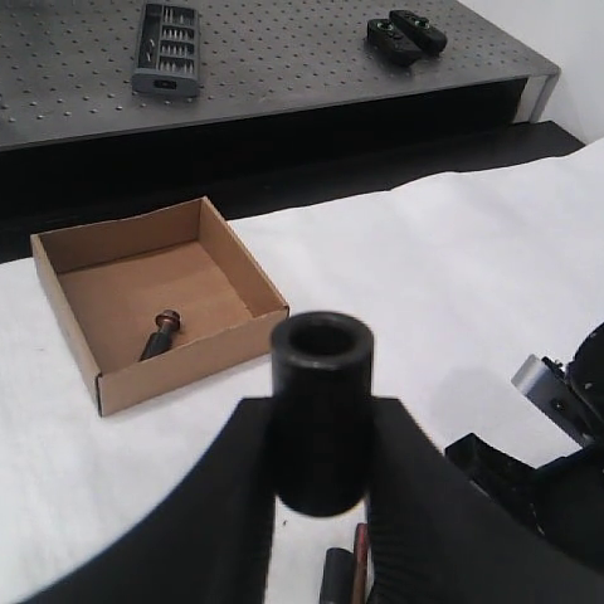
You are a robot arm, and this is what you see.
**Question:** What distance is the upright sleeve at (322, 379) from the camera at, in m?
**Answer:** ~0.10 m

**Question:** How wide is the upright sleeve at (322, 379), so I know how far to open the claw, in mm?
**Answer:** ~17 mm

